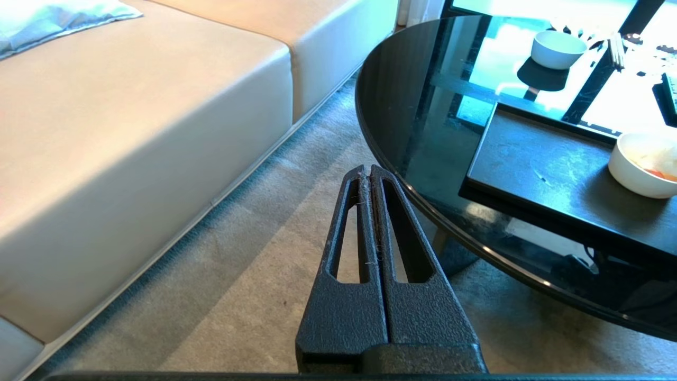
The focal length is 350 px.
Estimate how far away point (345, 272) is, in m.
0.917
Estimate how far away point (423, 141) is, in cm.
61.4
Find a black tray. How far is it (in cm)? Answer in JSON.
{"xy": [539, 178], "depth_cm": 54.9}
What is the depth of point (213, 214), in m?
1.052
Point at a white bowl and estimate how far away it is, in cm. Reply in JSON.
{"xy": [558, 48], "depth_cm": 84.1}
